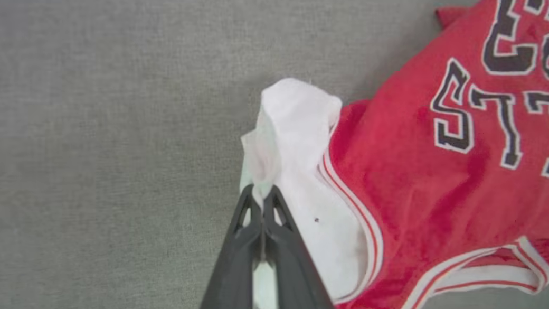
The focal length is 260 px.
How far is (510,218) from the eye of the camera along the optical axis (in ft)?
0.537

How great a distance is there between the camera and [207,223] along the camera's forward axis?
6.87 inches

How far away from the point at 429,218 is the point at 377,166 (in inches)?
1.86

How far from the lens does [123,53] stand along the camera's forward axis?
17.3 centimetres

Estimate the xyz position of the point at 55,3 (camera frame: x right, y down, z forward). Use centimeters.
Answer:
(-15.5, -10.7, 16.8)

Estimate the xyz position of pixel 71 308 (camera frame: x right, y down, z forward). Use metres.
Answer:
(-0.130, 0.099, 0.155)

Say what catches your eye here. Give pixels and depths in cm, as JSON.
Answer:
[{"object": "garment", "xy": [455, 170], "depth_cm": 16.6}]

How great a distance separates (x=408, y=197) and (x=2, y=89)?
0.270 metres

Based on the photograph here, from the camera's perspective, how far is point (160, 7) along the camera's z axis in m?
0.181

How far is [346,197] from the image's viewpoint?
14.5cm

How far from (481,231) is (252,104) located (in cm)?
17.1

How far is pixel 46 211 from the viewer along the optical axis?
0.154 m

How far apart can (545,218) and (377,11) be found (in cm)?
18.8

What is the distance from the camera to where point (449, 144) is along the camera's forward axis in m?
0.171

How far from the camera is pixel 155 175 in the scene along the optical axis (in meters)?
0.169
